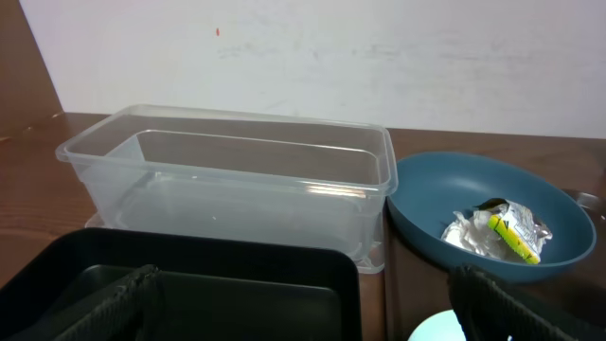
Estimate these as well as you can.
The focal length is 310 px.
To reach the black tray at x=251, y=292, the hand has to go left.
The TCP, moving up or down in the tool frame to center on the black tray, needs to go 151mm down.
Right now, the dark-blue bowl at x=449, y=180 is 378mm from the gripper tips.
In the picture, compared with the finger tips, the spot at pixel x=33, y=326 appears lower.
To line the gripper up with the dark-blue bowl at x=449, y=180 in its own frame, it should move 196mm right and 123mm down.
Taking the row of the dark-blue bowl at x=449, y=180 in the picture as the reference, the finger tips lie below it.
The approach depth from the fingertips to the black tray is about 133mm.
